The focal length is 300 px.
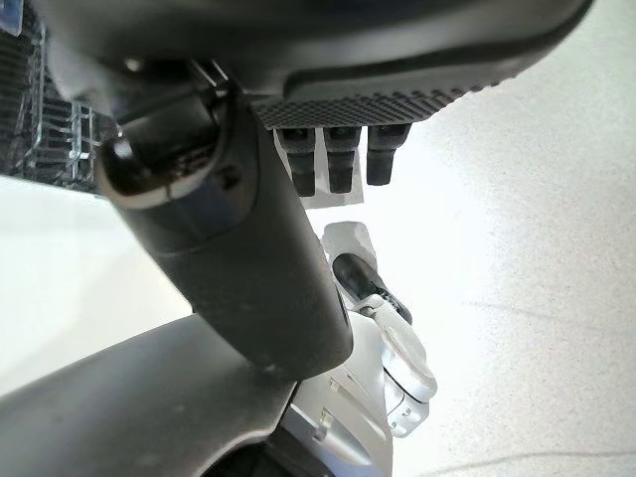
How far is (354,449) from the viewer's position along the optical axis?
5.16 inches

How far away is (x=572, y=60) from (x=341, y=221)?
0.556m

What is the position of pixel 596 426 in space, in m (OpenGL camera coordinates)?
(0.512, -0.325, -0.548)

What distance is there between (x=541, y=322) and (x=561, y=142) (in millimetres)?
351

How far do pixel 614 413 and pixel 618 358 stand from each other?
10.2 centimetres

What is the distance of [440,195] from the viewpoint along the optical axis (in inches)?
24.29

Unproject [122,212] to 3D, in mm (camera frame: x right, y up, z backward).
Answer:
(-34, 6, -52)

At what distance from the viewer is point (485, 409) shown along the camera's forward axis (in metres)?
0.584

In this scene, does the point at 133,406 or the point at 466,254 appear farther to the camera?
the point at 466,254

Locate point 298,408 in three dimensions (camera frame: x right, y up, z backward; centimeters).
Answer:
(-0.8, -6.4, -12.1)

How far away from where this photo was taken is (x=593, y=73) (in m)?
0.584

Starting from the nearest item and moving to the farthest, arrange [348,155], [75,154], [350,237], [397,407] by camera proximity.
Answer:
1. [348,155]
2. [397,407]
3. [75,154]
4. [350,237]

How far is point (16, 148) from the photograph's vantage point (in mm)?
406

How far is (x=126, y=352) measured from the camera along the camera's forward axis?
9.3cm

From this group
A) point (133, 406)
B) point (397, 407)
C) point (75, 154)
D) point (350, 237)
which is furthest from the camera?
point (350, 237)

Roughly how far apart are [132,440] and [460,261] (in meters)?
0.625

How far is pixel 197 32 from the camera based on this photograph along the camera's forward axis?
4.1 centimetres

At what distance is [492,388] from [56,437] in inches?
27.07

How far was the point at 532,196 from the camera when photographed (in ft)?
1.937

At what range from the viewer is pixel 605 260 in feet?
1.845

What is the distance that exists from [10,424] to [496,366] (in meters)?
0.687

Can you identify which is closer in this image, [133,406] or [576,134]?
[133,406]

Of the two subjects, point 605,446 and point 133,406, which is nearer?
point 133,406
